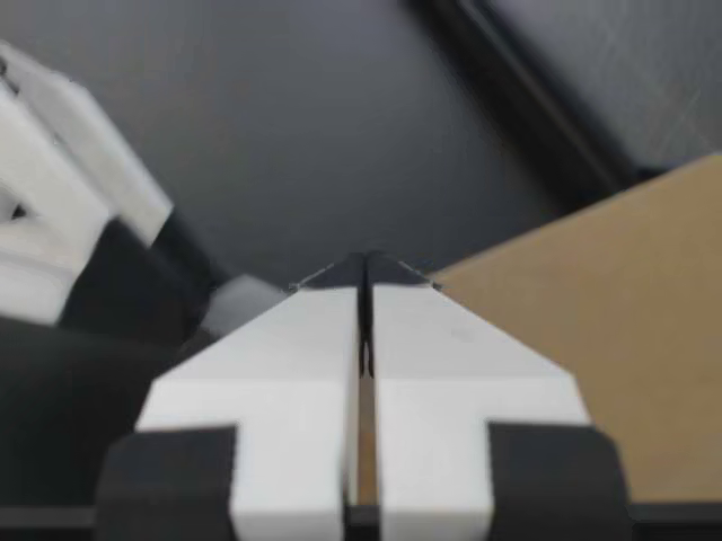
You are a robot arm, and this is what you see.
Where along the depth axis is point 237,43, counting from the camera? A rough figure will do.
37 centimeters
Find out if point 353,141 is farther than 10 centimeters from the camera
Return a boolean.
true
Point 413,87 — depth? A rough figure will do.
36 centimeters
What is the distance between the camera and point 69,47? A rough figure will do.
35 centimeters
